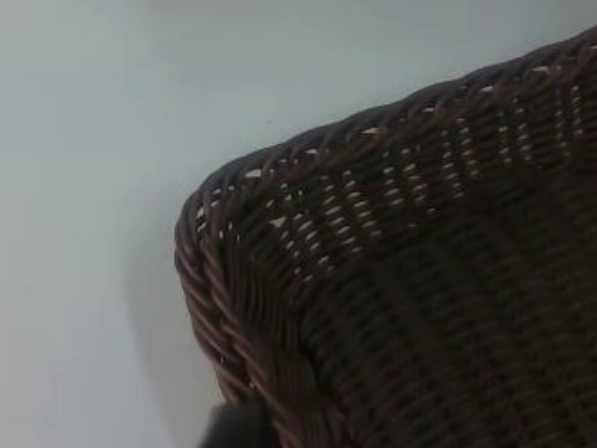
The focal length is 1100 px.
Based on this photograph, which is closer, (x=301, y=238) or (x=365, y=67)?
(x=301, y=238)

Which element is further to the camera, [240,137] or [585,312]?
[240,137]

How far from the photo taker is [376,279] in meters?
0.423

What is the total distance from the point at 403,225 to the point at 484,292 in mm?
39

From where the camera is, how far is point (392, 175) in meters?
0.410

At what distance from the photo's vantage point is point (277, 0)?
49.3cm

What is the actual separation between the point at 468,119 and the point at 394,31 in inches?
3.82

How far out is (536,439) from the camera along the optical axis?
398mm

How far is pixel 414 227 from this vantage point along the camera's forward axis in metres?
0.430

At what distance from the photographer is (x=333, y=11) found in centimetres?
49.1

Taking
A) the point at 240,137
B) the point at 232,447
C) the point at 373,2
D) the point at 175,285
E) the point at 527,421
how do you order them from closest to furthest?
the point at 232,447, the point at 527,421, the point at 175,285, the point at 240,137, the point at 373,2

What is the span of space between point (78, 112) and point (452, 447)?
0.676 feet

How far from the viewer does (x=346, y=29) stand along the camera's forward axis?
1.598ft

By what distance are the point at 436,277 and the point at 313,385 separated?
0.066 metres

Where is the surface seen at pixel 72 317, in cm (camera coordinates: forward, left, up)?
(42.4, 8.7, -3.6)

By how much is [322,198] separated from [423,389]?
3.07 inches

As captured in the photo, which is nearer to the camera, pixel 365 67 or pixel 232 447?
pixel 232 447

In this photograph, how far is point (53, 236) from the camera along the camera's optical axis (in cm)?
43.9

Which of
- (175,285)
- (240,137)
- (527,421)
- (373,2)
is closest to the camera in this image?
(527,421)

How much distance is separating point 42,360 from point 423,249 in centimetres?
15.1

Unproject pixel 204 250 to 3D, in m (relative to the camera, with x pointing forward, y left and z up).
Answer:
(0.371, 0.032, -0.009)

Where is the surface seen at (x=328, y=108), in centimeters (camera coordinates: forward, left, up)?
(46.9, -1.3, 4.9)

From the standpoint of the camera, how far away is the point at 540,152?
0.433 metres
